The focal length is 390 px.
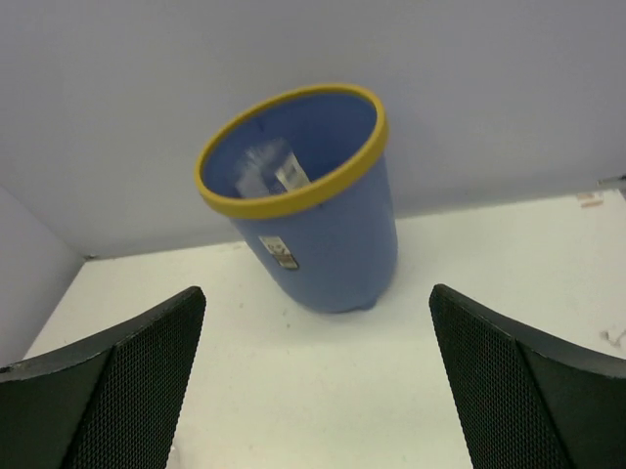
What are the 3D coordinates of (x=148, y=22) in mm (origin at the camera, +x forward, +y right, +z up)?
(534, -243, 306)

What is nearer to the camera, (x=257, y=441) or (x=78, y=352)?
(x=78, y=352)

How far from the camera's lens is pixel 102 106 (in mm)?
639

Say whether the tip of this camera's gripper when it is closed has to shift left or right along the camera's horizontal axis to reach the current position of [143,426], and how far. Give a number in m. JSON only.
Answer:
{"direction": "left", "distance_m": 0.044}

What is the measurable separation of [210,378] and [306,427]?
0.182 m

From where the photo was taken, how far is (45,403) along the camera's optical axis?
0.063 metres

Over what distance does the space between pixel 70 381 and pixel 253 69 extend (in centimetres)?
57.3

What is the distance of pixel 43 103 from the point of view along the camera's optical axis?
25.47 inches

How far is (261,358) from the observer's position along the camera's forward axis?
1.945ft

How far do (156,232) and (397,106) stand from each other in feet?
1.918

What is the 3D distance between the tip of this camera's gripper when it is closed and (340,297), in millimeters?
394

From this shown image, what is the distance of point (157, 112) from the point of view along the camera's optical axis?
0.636 metres

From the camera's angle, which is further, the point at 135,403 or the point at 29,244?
the point at 29,244

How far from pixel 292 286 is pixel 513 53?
437 millimetres

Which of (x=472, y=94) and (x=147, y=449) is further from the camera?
(x=472, y=94)

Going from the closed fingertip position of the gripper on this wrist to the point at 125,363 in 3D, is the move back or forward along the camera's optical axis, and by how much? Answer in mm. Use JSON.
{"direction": "back", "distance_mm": 60}

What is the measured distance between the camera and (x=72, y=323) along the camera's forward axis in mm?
780

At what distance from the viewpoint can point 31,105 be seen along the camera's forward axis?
653 mm

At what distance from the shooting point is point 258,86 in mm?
585

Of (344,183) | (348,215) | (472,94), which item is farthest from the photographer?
(472,94)

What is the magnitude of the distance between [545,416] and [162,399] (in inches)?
3.80

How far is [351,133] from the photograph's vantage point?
0.546 metres

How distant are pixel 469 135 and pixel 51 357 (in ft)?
2.078

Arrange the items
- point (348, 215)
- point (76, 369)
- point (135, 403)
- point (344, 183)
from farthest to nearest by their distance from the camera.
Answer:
point (348, 215)
point (344, 183)
point (135, 403)
point (76, 369)

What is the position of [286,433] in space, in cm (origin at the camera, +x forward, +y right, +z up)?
(50.4, -4.6, -25.4)

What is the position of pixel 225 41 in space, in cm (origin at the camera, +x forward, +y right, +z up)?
(54.2, -13.5, 28.3)

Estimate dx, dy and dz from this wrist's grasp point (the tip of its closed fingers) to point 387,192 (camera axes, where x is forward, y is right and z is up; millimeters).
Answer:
(325, 84, 77)
